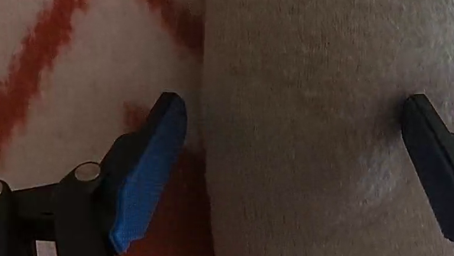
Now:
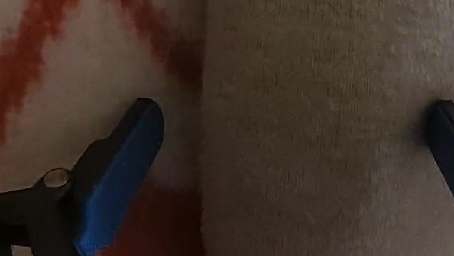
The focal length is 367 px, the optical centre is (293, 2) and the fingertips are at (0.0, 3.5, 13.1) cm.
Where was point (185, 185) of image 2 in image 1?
[193, 143]
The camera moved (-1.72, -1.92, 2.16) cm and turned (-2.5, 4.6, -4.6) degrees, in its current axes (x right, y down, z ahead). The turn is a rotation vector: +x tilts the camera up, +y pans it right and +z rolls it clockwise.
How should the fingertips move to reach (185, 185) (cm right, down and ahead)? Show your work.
Match in image 1: (193, 143)
Lens distortion: too large to triangulate
Estimated depth ≈ 11.9 cm
Right of the camera ≈ -3.9 cm
Down from the camera ≈ 6.7 cm
From the fingertips = (right, down, depth) − fingertips = (-3.9, 6.7, 11.9) − (0.0, 3.5, 13.1) = (-3.9, 3.2, -1.2) cm
Between the fingers? no
